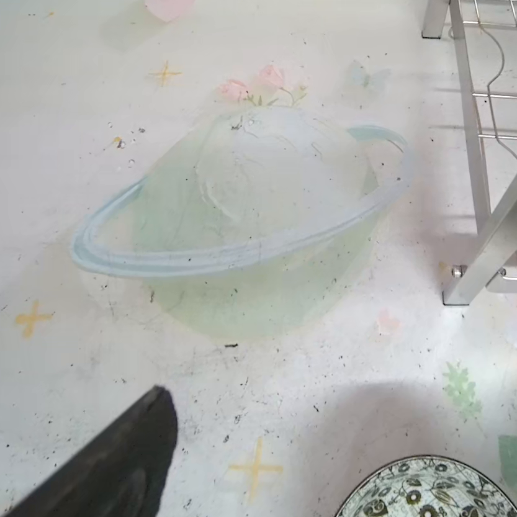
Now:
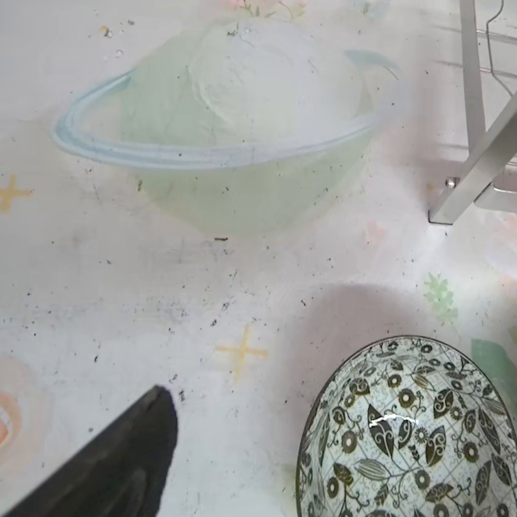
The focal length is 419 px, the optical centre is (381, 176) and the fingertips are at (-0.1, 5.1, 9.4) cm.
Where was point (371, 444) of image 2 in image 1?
out of view
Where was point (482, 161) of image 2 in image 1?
[497, 235]
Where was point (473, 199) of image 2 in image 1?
[490, 277]
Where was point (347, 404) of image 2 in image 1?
out of view
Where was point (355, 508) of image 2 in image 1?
out of view
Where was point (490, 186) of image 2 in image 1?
[507, 262]
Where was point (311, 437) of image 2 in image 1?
out of view
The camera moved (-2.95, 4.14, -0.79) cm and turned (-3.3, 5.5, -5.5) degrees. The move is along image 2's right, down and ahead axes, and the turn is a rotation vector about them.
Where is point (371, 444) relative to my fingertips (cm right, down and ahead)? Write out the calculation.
Same point in image 1: out of view, so can't triangulate
Depth by eye: about 25.4 cm
Right of the camera: about -0.6 cm
Down from the camera: about 15.3 cm
From the fingertips = (right, down, depth) - fingertips = (-0.6, 15.3, 25.4) - (-0.1, 5.1, 9.4) = (-0.5, 10.2, 16.0) cm
Is that point where the fingertips would close? no
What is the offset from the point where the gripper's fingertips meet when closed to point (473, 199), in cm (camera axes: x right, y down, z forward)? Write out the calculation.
Same point in image 1: (490, 277)
Lens distortion: small
With the camera's turn undone = (490, 277) rotated by (3.3, -5.5, 5.5) degrees = (438, 258)
Shift in y = 258 - 199 = 59 px
Pixels from centre = 258 - 176 = 82 px
Depth = (focal length * move down - pixels from centre * move ahead) / shift = (419 * 4.14 - 82 * (-0.79)) / 59 = (1734.66 - (-64.78)) / 59 = 1799.44 / 59 = 30.5 cm
Right of the camera = (x - centre x) * depth / focal length = (473 - 381) * 30.5 / 419 = 6.7 cm
Down from the camera = (y - centre y) * depth / focal length = (199 - 176) * 30.5 / 419 = 1.7 cm
From the fingertips = (right, down, depth) - fingertips = (6.7, 1.7, 30.5) - (-0.1, 5.1, 9.4) = (6.8, -3.4, 21.1) cm
Is that point where the fingertips would close? no
